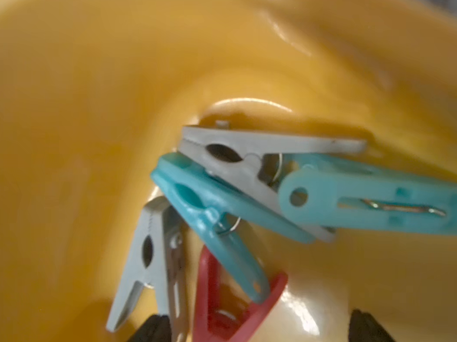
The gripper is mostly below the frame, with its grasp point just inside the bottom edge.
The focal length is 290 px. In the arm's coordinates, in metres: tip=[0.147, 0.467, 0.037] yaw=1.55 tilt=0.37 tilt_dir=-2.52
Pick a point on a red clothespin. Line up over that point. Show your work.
Red clothespin: pixel (222, 334)
Where the gripper would land: (267, 315)
Error right in the image ~ -0.015 m
Error up in the image ~ -0.006 m
Image right, in the arm's axes = (cos(yaw), sin(yaw)) = (cos(1.55), sin(1.55)) = (0.021, 1.000)
Image up, in the arm's axes = (-sin(yaw), cos(yaw)) = (-1.000, 0.021)
Move = error right * image right + error up * image up = -0.015 * (0.021, 1.000) + (-0.006) * (-1.000, 0.021) = (0.006, -0.015) m
Target = tip + move = (0.147, 0.467) + (0.006, -0.015) = (0.153, 0.452) m
Length of the move = sqrt(0.006**2 + (-0.015)**2) = 0.016 m
Lined up to begin with (within 0.02 m)? 0.016 < 0.02, so yes
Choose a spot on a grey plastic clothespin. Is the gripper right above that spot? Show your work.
Grey plastic clothespin: pixel (152, 268)
Where the gripper would land: (267, 315)
Error right in the image ~ -0.039 m
Error up in the image ~ 0.015 m
Image right, in the arm's axes = (cos(yaw), sin(yaw)) = (cos(1.55), sin(1.55)) = (0.021, 1.000)
Image up, in the arm's axes = (-sin(yaw), cos(yaw)) = (-1.000, 0.021)
Move = error right * image right + error up * image up = -0.039 * (0.021, 1.000) + 0.015 * (-1.000, 0.021) = (-0.016, -0.039) m
Target = tip + move = (0.147, 0.467) + (-0.016, -0.039) = (0.131, 0.428) m
Length of the move = sqrt((-0.016)**2 + (-0.039)**2) = 0.042 m
Lined up (within 0.02 m)? 0.042 >= 0.02, so no
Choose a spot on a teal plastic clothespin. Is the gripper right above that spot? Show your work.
Teal plastic clothespin: pixel (338, 192)
Where the gripper would land: (267, 315)
Error right in the image ~ 0.021 m
Error up in the image ~ 0.045 m
Image right, in the arm's axes = (cos(yaw), sin(yaw)) = (cos(1.55), sin(1.55)) = (0.021, 1.000)
Image up, in the arm's axes = (-sin(yaw), cos(yaw)) = (-1.000, 0.021)
Move = error right * image right + error up * image up = 0.021 * (0.021, 1.000) + 0.045 * (-1.000, 0.021) = (-0.045, 0.022) m
Target = tip + move = (0.147, 0.467) + (-0.045, 0.022) = (0.102, 0.489) m
Length of the move = sqrt((-0.045)**2 + 0.022**2) = 0.050 m
Lined up (within 0.02 m)? 0.050 >= 0.02, so no
